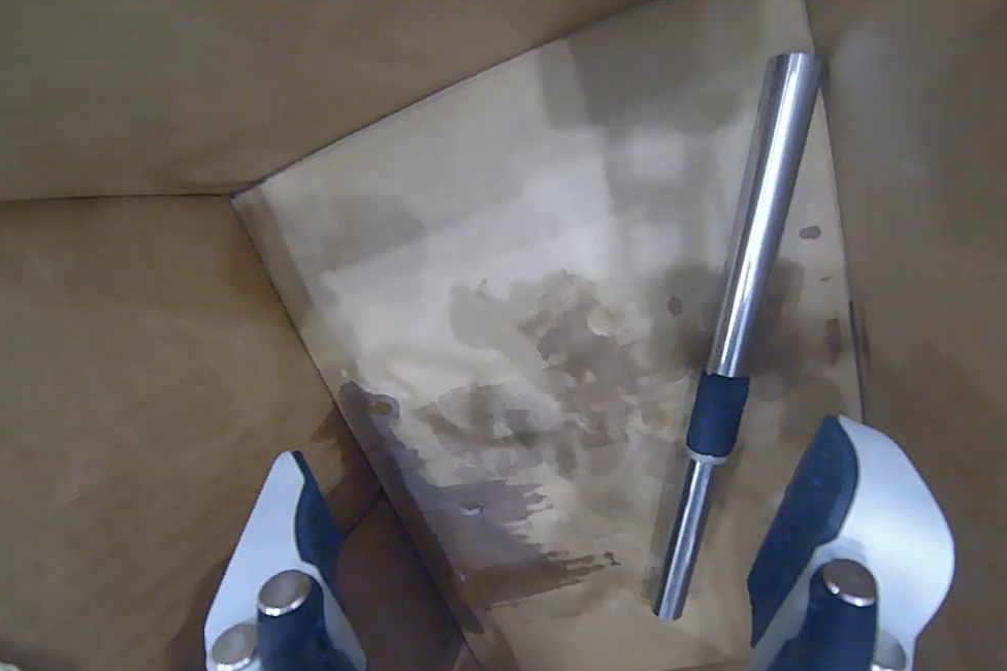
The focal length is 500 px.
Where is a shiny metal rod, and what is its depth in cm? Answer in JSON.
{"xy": [757, 250], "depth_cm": 16.5}
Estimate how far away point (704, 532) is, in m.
0.220
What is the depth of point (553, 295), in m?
0.198
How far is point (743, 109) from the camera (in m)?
0.165
